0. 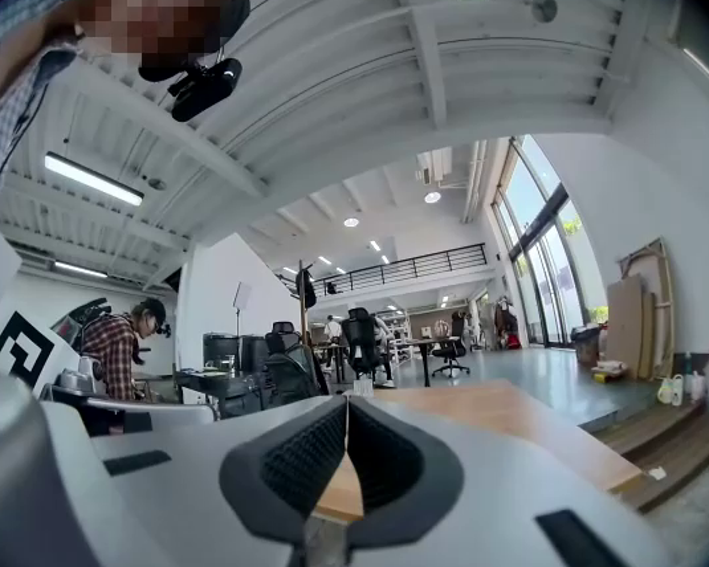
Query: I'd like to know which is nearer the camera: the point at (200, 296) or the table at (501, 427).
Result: The table at (501, 427)
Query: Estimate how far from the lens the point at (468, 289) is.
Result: 5.29 m
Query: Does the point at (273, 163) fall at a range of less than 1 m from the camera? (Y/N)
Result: N
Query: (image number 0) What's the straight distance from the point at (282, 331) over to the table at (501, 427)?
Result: 2.67 m
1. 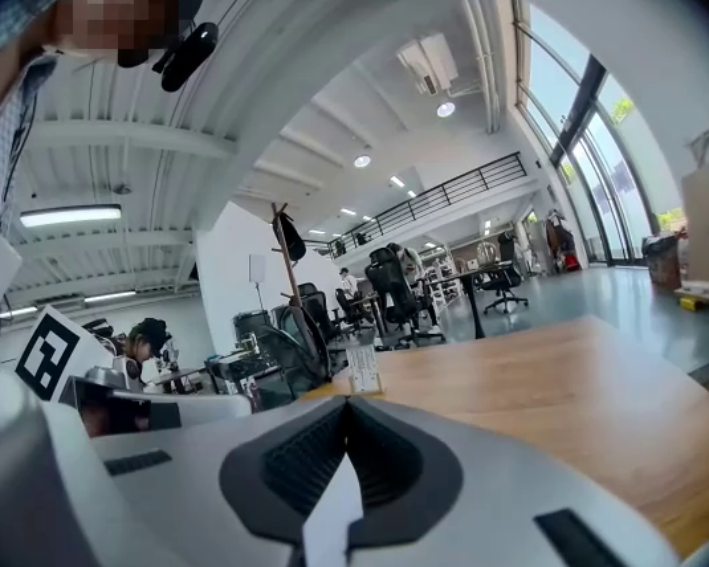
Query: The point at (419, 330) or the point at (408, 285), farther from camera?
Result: The point at (419, 330)
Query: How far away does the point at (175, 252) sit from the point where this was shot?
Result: 3.09 m
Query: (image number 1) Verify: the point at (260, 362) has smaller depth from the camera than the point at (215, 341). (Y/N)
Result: Y
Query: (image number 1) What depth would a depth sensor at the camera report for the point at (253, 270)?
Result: 2.70 m
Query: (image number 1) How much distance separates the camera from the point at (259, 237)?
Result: 3.82 m
